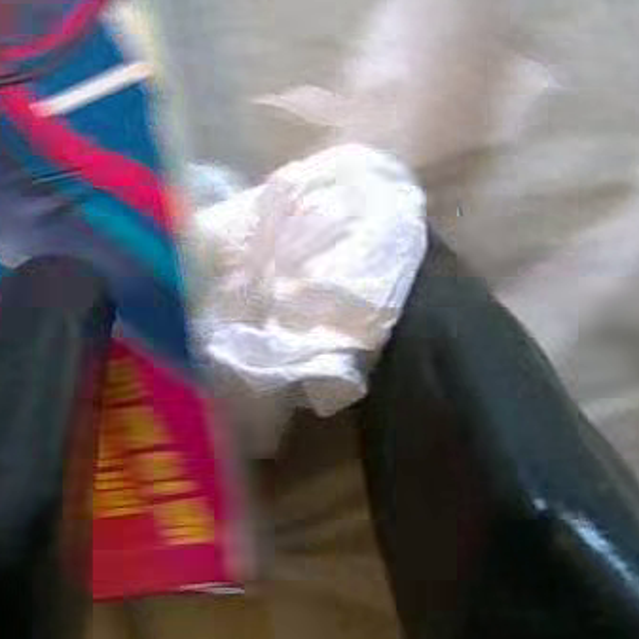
How much is the width of the white wad at (x=308, y=275) (mm)?
28 mm

Depth estimate for the white wad at (x=308, y=275), please. Answer in mm.
79 mm

